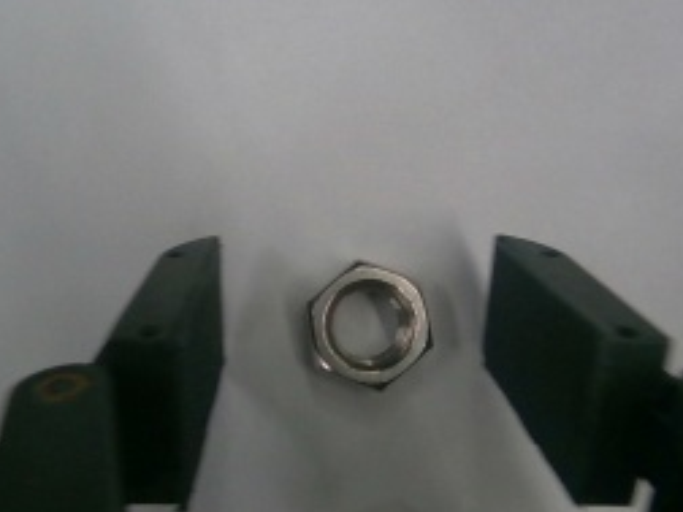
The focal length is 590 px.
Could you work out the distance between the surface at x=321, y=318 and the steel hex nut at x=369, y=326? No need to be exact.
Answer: Around 15 millimetres.
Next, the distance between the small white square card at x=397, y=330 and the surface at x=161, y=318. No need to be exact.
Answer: I can't see the small white square card here.
